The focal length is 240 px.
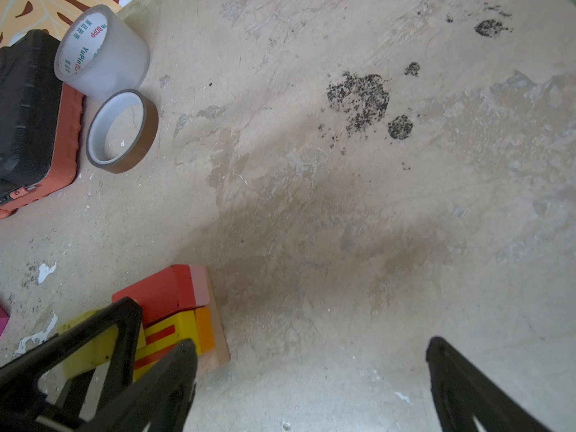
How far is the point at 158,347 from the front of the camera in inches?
6.60

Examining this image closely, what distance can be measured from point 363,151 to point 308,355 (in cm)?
14.8

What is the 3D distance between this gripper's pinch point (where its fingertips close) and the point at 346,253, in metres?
0.093

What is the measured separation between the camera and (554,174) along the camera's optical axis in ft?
0.447

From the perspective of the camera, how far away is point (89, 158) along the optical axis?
297 millimetres

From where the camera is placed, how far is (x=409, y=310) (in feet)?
0.500

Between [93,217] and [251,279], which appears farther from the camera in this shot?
[93,217]

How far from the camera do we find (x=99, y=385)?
8.97 inches

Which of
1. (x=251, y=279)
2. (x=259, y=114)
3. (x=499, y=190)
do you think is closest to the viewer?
(x=499, y=190)

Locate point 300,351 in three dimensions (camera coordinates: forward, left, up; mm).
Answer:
(175, -10, -91)

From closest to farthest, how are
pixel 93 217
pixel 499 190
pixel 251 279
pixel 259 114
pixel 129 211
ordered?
pixel 499 190
pixel 251 279
pixel 259 114
pixel 129 211
pixel 93 217

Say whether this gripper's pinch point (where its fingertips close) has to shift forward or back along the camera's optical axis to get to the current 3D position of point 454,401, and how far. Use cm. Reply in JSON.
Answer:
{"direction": "back", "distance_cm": 2.1}

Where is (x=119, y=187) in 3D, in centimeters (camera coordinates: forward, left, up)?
(29.0, 18.7, 3.0)

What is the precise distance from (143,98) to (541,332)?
38.8 cm

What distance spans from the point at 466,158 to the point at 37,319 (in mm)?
442

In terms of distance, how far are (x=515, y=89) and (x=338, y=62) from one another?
135mm

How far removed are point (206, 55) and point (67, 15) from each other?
0.301 m

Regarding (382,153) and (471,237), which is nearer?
(471,237)

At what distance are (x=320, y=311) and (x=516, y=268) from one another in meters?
0.126

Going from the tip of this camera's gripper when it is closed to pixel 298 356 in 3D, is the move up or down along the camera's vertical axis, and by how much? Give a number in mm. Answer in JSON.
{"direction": "down", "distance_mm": 44}

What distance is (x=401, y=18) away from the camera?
0.201 meters

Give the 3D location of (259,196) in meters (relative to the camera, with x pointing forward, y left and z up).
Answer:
(0.216, 0.024, 0.016)

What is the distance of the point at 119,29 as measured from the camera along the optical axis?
0.292 metres

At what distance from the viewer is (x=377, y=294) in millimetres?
162

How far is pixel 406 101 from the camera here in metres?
0.183

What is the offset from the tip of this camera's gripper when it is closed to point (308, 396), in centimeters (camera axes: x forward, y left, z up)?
(7.2, -0.7, -6.6)
